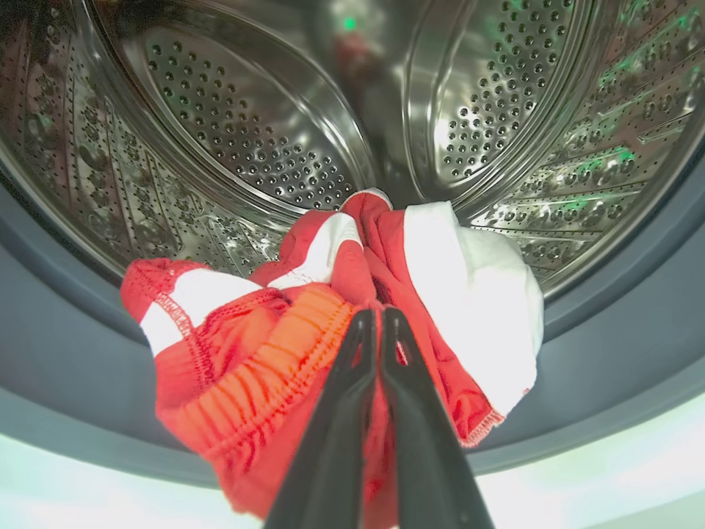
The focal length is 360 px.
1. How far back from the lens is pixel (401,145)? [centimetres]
It's 41.5 centimetres away.
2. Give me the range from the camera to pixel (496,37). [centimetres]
Estimated at 33.0 centimetres.
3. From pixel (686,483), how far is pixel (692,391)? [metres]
Roughly 0.090 metres.
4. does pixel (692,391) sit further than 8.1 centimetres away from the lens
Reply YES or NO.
YES
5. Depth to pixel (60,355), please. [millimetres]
It's 156 millimetres away.
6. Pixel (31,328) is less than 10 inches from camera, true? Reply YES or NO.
YES
